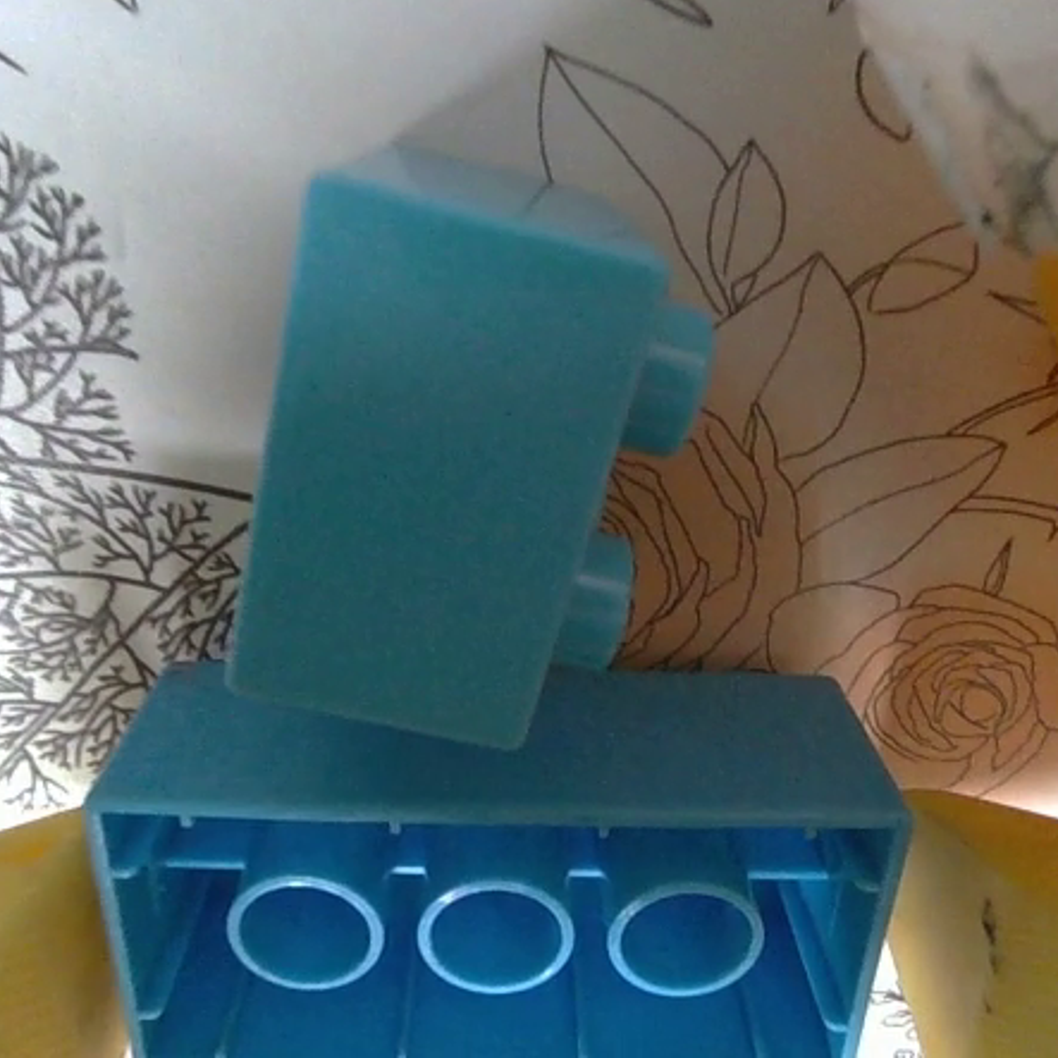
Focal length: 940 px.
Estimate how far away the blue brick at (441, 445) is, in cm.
5.2
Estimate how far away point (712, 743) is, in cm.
8.0
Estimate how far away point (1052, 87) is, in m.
0.042
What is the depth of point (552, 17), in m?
0.071
